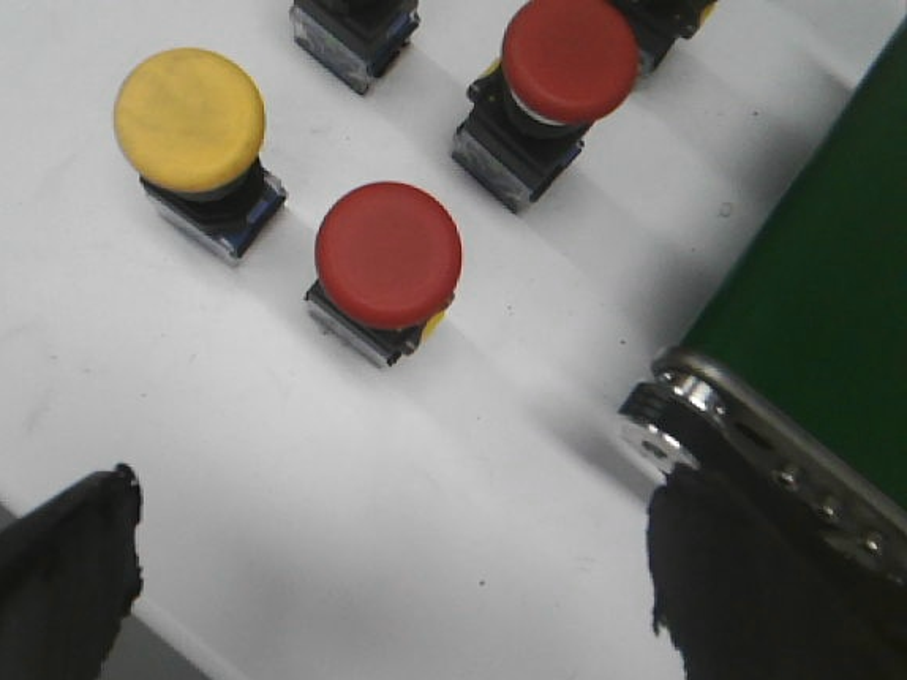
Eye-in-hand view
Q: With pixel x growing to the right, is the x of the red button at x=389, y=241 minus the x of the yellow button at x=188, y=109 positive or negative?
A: Positive
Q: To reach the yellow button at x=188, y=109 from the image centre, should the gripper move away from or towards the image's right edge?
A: Away from
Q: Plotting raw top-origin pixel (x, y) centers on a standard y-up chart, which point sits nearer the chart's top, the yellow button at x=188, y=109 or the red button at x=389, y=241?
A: The red button
